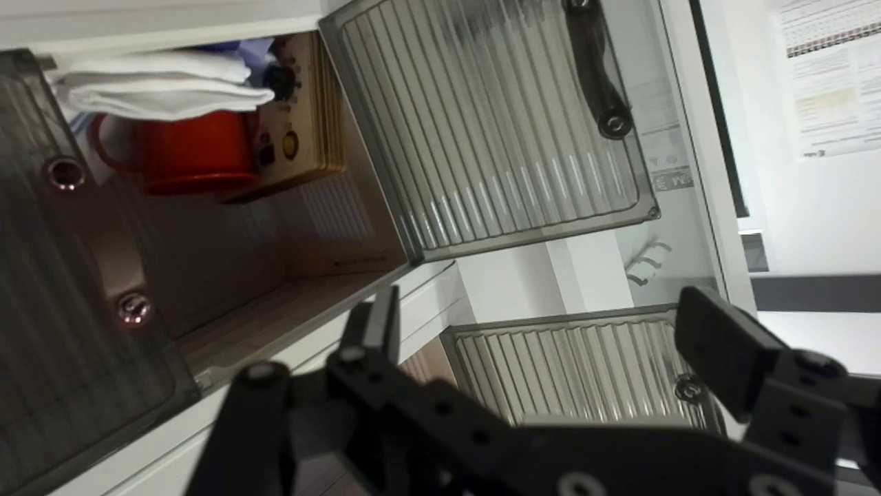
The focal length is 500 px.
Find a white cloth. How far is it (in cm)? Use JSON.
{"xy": [173, 88], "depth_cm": 33.0}
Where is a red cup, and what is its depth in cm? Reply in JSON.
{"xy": [194, 150], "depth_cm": 38.4}
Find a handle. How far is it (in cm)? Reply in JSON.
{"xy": [610, 111], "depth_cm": 30.5}
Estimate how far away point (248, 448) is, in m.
0.088
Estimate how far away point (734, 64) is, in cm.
300.4
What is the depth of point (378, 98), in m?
0.381
